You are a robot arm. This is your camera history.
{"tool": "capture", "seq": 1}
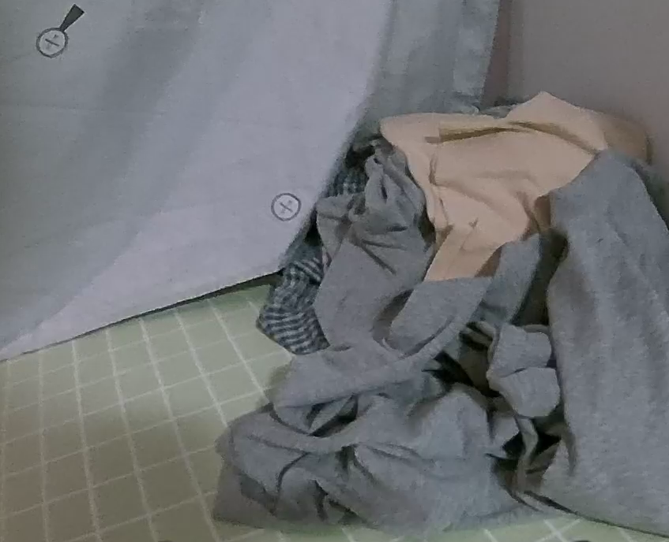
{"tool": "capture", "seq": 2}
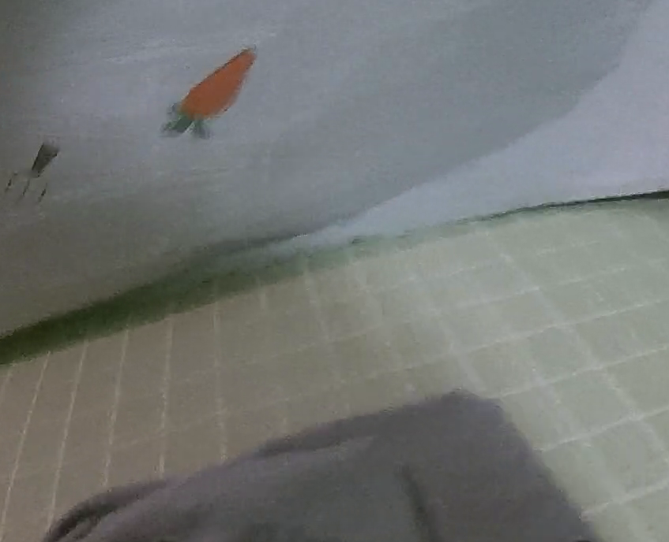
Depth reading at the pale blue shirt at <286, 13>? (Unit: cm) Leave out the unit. 35.1
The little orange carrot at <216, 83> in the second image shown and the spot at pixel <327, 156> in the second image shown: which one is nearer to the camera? little orange carrot at <216, 83> in the second image shown
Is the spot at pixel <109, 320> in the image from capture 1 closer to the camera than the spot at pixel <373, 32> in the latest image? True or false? False.
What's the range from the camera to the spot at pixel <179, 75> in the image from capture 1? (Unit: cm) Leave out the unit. 54.0
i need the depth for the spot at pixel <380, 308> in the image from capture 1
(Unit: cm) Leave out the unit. 46.2
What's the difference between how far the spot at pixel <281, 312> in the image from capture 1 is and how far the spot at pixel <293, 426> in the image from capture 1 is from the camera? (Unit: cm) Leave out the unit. 17.7
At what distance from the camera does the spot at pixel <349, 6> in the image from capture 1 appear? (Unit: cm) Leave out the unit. 56.0
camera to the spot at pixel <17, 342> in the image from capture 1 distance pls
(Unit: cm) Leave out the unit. 56.4
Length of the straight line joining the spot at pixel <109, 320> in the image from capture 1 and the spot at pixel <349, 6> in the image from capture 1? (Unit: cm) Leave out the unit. 40.7
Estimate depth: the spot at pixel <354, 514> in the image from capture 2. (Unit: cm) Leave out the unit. 25.3
